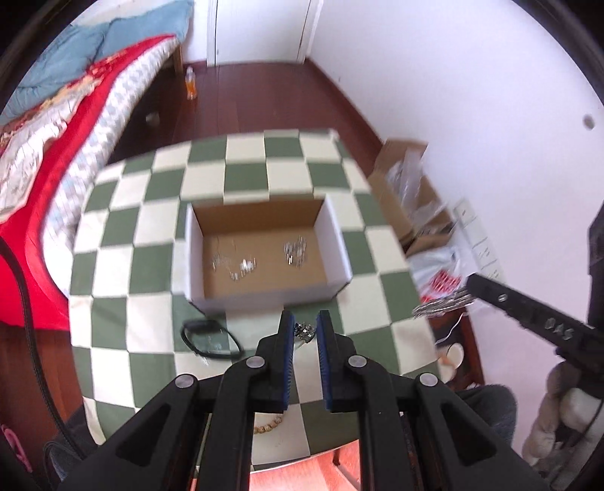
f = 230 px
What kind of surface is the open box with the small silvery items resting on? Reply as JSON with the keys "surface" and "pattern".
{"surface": "table", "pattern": "green and white checks"}
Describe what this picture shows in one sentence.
A black gripper reaches over a table in a bedroom, where an open box holds some small silvery items and a black band lies nearby, while another gripper at the right holds something silvery.
Figure out whether the point near (125, 264) or the surface at (171, 198) is nearer the camera.
The point near (125, 264) is closer to the camera.
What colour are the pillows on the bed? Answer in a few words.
Blue
